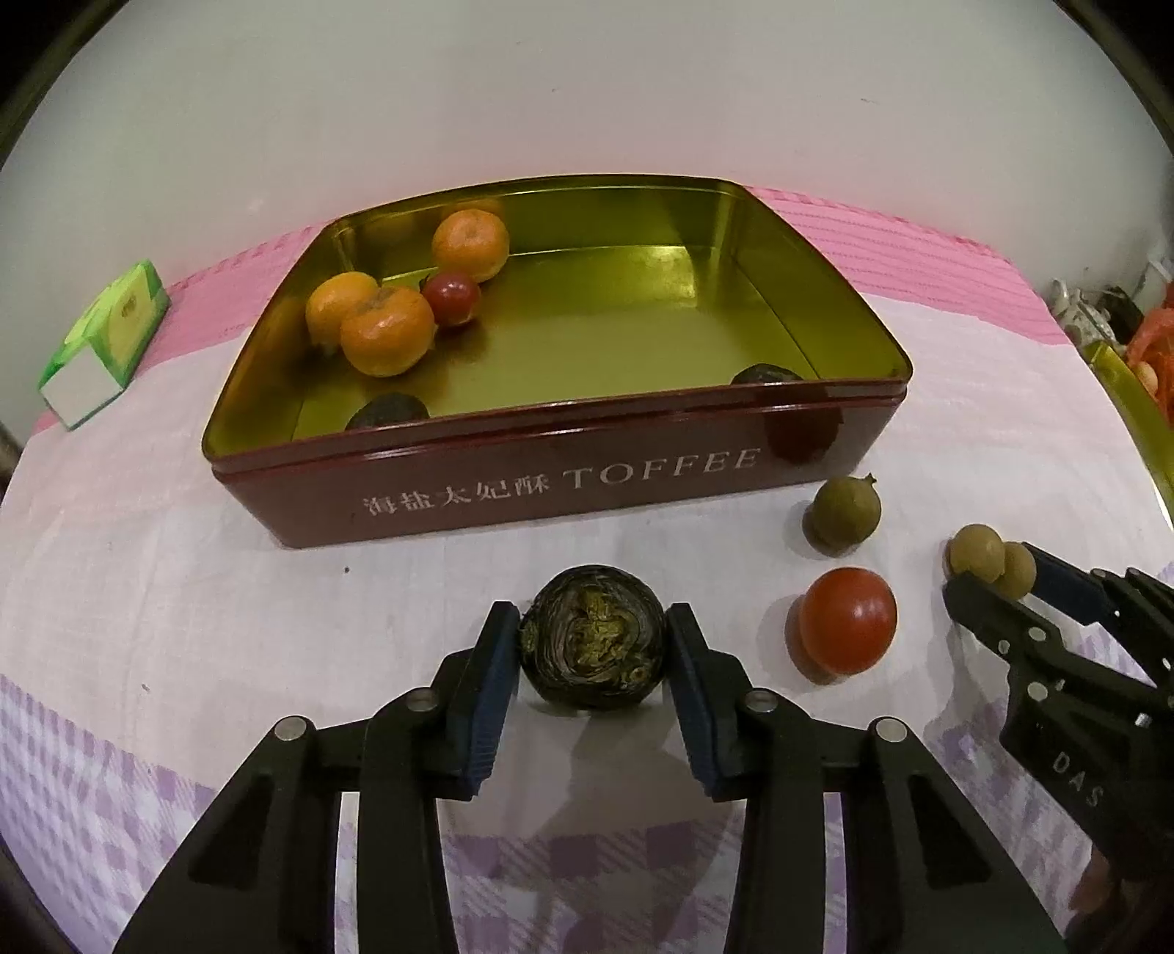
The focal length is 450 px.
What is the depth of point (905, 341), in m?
0.209
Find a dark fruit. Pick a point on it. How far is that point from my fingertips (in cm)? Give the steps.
Where the fingertips would meet: at (590, 614), depth ~ 13.1 cm
Dark fruit: at (593, 630), depth ~ 10.2 cm
Ahead = object depth - fingertip depth = 10.2 - 13.1 = -2.9 cm
Right of the fingertips ~ 0.1 cm
Down from the fingertips ~ -0.4 cm
Straight-line distance = sqrt(ahead**2 + right**2 + down**2) = sqrt((-2.9)**2 + 0.1**2 + (-0.4)**2) = 2.9 cm
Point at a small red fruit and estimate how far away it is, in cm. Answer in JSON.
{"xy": [454, 296], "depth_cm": 18.3}
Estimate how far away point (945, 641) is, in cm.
11.9
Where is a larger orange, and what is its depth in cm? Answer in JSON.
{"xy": [389, 332], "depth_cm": 16.1}
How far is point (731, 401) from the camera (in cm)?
11.1
